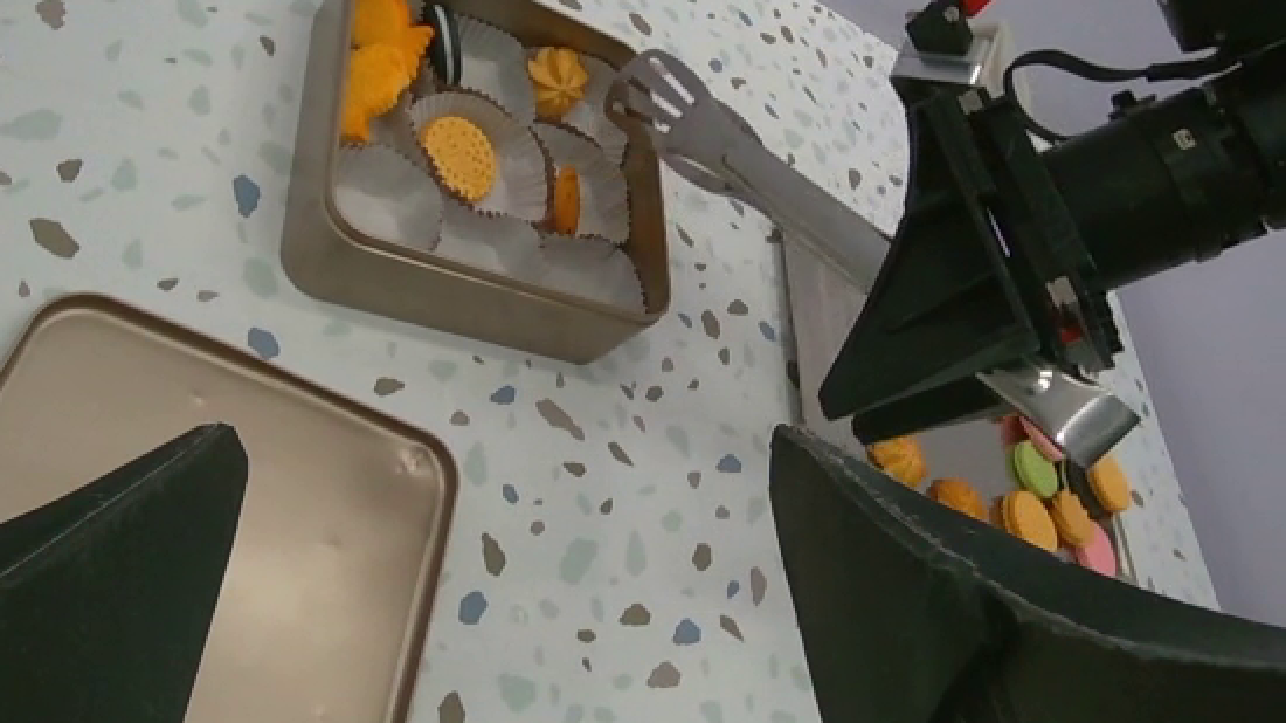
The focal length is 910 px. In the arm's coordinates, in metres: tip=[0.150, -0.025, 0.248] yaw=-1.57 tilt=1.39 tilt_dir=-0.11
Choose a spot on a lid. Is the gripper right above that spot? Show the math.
Lid: pixel (330, 522)
Going straight down, the gripper lands at: (173, 643)
Offset right in the image ≈ 0.053 m
Offset up in the image ≈ 0.051 m
Image right, in the arm's axes = (cos(yaw), sin(yaw)) = (cos(-1.57), sin(-1.57)) = (0.001, -1.000)
Image up, in the arm's axes = (-sin(yaw), cos(yaw)) = (1.000, 0.001)
Move = offset right × image right + offset up × image up = 0.053 × (0.001, -1.000) + 0.051 × (1.000, 0.001) = (0.051, -0.053) m
Goal = tip + move = (0.150, -0.025) + (0.051, -0.053) = (0.201, -0.078) m
Length of the move = √(0.051² + (-0.053)²) = 0.074 m
Lined up (within 0.02 m)? 0.074 ≥ 0.02, so no
